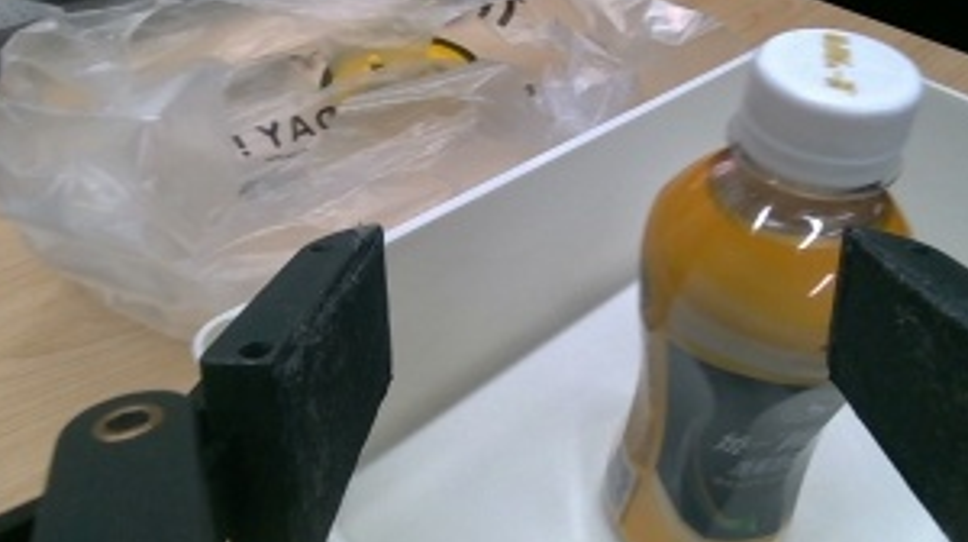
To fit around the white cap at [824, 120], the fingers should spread 31 mm.
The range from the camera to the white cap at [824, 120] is 128 mm.
